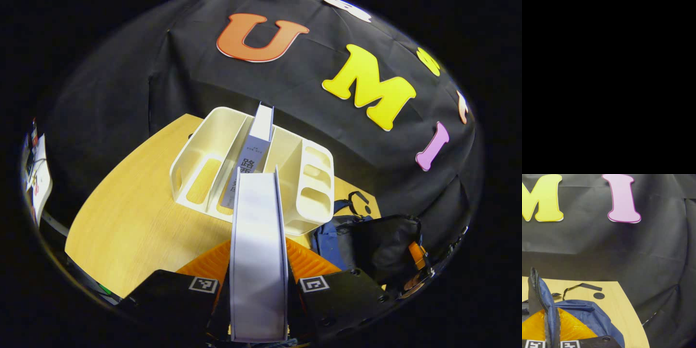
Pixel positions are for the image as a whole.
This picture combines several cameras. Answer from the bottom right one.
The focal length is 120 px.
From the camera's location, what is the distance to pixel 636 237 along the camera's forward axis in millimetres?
600

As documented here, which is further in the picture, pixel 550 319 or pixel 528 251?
pixel 528 251

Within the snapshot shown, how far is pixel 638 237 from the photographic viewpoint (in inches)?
23.65

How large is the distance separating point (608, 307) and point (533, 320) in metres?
0.436

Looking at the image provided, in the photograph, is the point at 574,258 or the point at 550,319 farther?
the point at 574,258

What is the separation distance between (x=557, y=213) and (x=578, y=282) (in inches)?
16.67

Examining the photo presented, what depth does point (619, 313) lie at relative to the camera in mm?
461

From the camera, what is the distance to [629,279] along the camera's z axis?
68.8 cm

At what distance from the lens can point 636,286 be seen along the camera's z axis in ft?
2.286

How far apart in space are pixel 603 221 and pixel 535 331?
0.545 metres

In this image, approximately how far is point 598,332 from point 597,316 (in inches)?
2.89

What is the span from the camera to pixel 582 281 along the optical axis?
64.8 centimetres

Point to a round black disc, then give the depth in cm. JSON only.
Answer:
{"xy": [598, 295], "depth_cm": 55.9}

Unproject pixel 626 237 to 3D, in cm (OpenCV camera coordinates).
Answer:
(9.5, -12.8, 58.9)

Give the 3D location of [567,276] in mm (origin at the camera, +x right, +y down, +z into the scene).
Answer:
(-222, 95, 622)

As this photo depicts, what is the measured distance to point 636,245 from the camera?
61.7 centimetres

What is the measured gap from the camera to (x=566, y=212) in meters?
0.508
